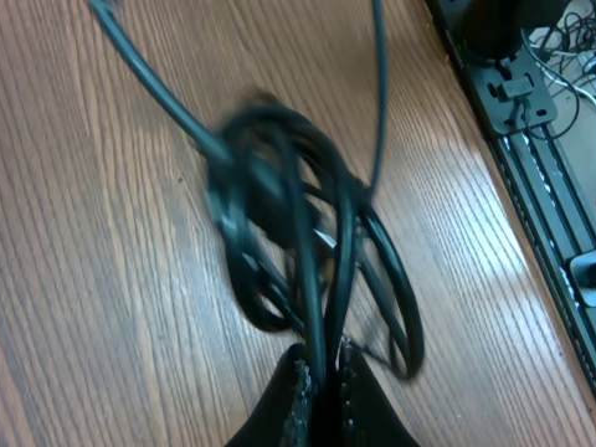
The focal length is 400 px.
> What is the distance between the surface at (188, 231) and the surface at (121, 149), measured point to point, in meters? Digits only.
0.10
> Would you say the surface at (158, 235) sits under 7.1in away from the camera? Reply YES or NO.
NO
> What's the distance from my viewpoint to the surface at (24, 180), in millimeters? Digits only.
389
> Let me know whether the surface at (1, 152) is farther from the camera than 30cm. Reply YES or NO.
YES
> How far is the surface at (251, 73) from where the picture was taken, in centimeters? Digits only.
41
